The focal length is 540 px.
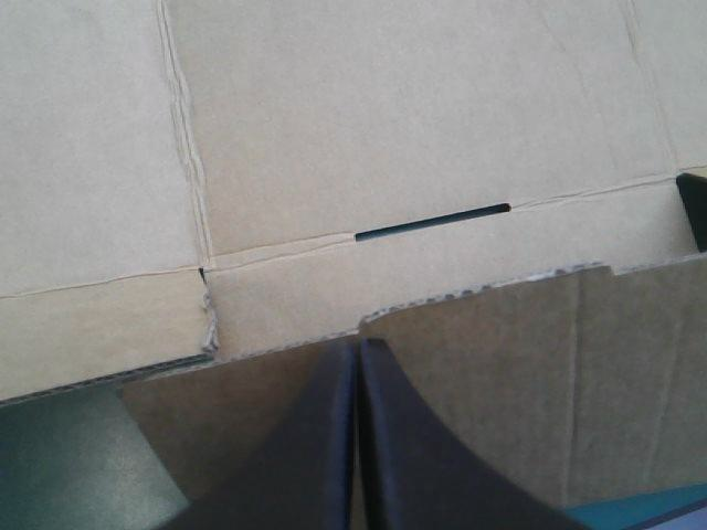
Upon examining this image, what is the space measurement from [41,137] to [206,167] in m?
0.067

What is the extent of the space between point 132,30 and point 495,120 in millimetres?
155

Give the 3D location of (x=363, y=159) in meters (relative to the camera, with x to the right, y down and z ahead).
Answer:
(0.006, -0.031, 0.218)

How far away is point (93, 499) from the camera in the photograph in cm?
19.0

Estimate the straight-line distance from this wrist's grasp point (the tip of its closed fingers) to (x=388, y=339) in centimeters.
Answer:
1.1

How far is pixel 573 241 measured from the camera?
210mm

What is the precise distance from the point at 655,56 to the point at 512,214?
0.300 ft

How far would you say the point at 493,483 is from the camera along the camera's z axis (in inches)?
2.62

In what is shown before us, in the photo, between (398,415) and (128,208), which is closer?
(398,415)

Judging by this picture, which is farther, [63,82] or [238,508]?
[63,82]

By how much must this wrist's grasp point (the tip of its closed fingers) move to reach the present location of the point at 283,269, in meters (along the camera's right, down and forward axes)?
(-0.027, -0.019, 0.088)

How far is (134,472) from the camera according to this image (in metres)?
0.192

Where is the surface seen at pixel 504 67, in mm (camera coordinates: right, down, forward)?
(64, -70, 226)

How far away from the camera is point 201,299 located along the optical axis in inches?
7.98

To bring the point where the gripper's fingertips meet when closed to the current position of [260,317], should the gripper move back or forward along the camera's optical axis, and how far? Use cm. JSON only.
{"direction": "forward", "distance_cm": 8.4}

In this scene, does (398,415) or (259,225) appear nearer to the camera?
(398,415)

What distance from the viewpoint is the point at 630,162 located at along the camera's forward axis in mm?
217

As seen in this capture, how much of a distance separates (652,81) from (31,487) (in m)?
0.279

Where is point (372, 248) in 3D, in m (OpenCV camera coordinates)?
(0.009, 0.004, 0.210)

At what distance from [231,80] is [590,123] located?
0.146 metres

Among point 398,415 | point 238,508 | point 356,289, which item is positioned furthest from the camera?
point 356,289

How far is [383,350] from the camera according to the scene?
0.110 meters

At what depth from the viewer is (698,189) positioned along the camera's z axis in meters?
0.210

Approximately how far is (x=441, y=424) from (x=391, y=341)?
0.126ft

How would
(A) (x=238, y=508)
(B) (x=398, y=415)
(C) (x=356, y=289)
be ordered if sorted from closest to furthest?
(A) (x=238, y=508), (B) (x=398, y=415), (C) (x=356, y=289)

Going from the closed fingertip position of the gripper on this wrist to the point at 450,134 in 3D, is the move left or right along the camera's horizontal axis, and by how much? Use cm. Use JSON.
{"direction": "right", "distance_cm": 3.9}

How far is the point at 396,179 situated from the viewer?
216 millimetres
